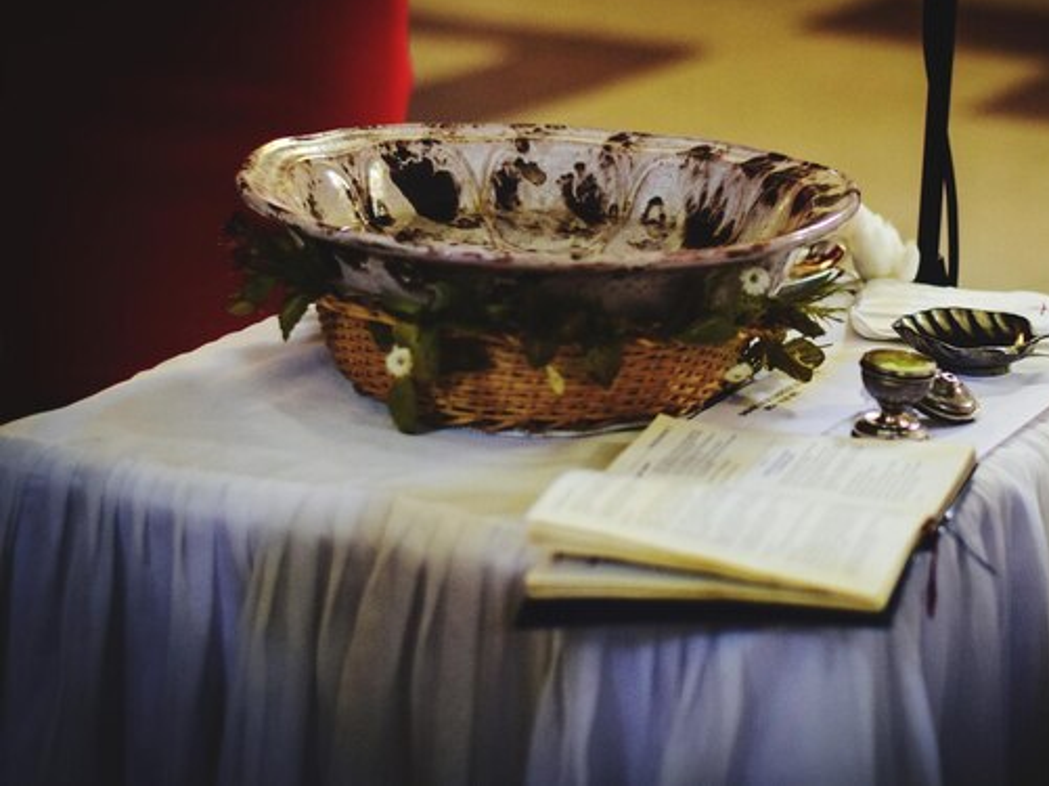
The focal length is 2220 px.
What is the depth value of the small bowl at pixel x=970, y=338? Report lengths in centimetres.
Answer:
162
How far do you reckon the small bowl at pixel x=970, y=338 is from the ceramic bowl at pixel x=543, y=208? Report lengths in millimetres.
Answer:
341
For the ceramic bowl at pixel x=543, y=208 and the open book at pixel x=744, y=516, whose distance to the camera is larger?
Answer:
ceramic bowl
